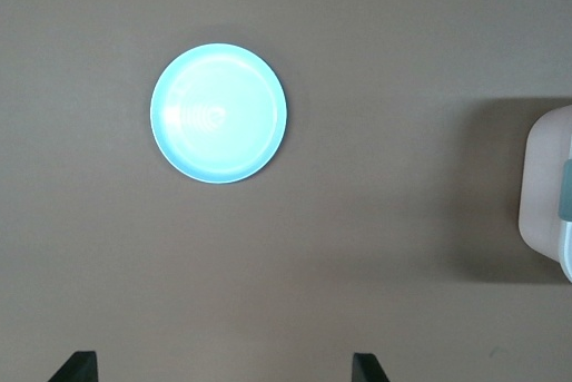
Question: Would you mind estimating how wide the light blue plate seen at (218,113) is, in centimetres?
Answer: Around 18.3 centimetres across.

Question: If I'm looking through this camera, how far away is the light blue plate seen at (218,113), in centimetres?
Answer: 59.1 centimetres.

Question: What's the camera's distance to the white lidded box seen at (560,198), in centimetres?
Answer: 45.5 centimetres, roughly.

